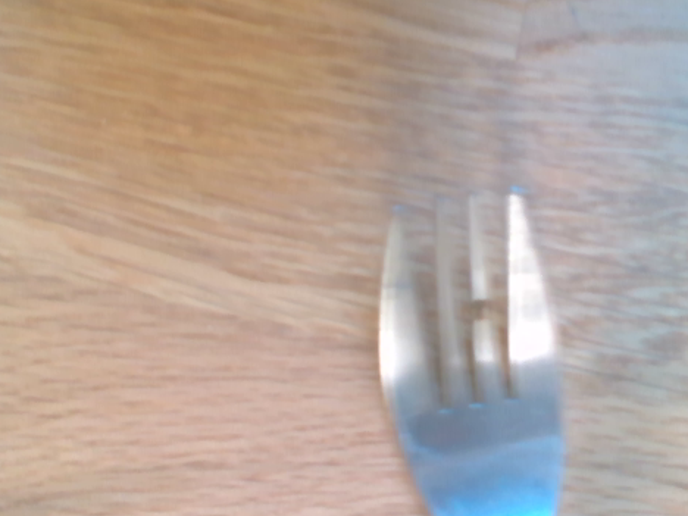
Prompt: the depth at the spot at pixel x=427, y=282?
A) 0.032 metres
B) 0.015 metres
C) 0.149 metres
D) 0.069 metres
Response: C

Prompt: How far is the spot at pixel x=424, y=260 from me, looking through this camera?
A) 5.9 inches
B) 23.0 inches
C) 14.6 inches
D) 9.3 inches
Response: A

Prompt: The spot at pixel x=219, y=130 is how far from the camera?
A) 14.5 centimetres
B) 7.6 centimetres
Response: A

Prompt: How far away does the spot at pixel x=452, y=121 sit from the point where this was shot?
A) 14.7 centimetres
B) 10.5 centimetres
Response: A

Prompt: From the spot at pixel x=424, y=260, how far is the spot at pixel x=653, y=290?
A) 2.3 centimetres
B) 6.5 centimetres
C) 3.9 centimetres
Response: C

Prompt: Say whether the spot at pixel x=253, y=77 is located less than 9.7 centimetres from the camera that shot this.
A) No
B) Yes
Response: A

